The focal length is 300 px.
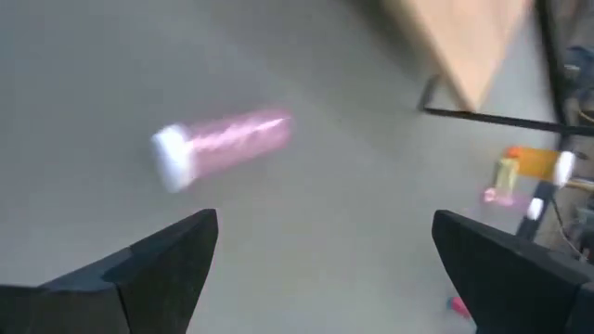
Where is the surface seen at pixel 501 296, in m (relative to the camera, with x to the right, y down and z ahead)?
(0.051, 0.032, 0.076)

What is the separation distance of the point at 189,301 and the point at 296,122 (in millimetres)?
119

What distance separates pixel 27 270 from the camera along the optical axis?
0.420 ft

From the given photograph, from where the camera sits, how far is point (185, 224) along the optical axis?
0.091 meters

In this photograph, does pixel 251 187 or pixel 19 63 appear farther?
pixel 251 187

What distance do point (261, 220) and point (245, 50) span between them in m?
0.098

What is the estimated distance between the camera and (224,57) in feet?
0.483

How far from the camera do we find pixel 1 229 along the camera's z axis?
0.120 meters

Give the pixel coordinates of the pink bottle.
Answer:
[221, 145]

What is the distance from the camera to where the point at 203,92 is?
147 millimetres

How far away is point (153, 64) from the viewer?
0.433 feet

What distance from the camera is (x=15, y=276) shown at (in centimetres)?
12.7

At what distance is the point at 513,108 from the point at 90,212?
1.286ft

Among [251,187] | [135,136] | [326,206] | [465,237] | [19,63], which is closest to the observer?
[465,237]

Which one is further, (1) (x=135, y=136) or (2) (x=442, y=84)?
(2) (x=442, y=84)

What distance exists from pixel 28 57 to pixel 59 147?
0.113ft

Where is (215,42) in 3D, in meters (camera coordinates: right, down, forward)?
(-0.040, -0.061, 0.143)

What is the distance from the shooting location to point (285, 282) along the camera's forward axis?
21.3 cm
